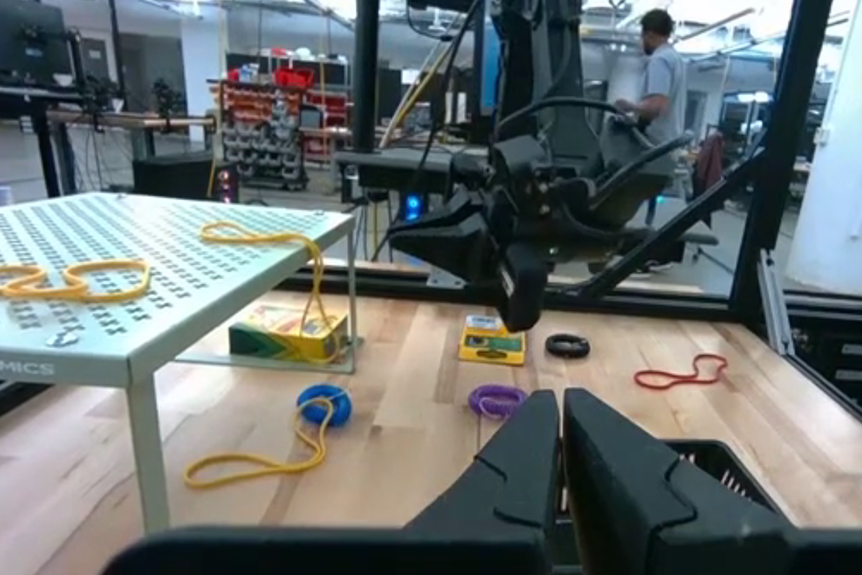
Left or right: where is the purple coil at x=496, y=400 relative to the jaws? left
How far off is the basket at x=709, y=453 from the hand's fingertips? about 0.297 m
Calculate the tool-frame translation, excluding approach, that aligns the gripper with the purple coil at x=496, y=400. 0.025 m left, then 0.193 m down
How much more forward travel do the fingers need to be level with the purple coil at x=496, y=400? about 0.353 m
